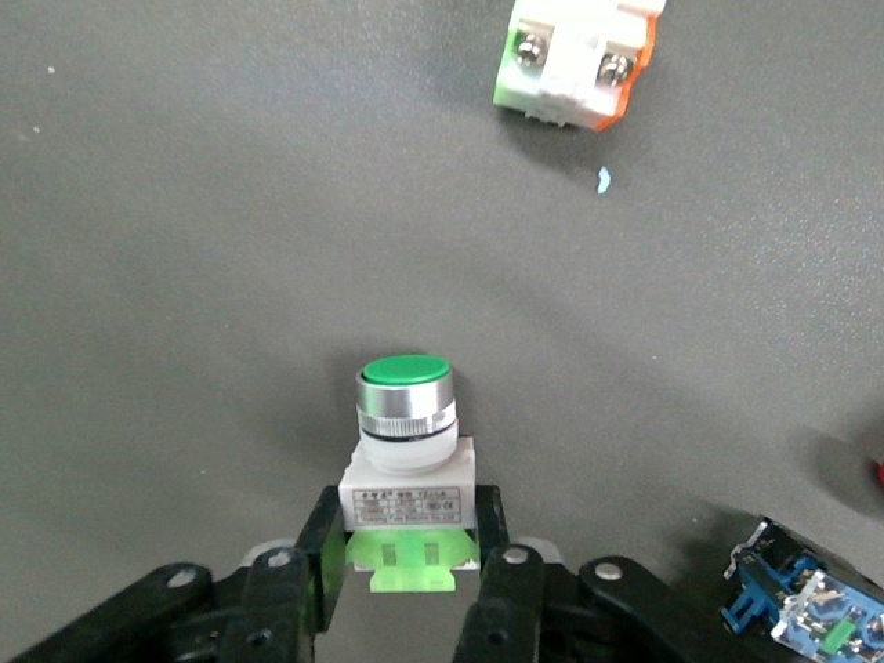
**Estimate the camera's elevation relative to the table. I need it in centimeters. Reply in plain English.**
The camera is at 15.7 cm.

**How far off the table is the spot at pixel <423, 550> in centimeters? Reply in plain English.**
Its height is 2.9 cm.

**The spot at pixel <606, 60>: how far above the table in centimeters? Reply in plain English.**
Its height is 3.3 cm.

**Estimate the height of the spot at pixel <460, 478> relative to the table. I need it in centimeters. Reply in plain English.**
Its height is 2.5 cm.

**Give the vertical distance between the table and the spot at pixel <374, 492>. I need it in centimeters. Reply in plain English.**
Its height is 3.0 cm.

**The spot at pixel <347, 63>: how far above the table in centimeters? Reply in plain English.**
It's 0.0 cm up.

